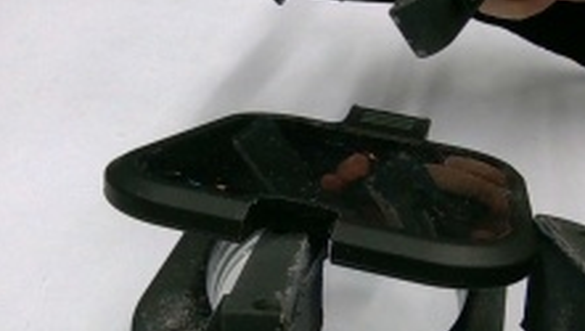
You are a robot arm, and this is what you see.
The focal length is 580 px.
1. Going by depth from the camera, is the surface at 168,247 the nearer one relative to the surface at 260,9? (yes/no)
yes
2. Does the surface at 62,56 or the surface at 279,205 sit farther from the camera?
surface at 62,56
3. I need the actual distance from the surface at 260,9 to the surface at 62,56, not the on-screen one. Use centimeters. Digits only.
13.3
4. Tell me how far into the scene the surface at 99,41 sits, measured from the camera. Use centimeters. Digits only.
39.1
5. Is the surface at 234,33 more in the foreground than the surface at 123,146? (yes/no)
no
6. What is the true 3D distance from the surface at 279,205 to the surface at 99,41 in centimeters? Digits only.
32.9
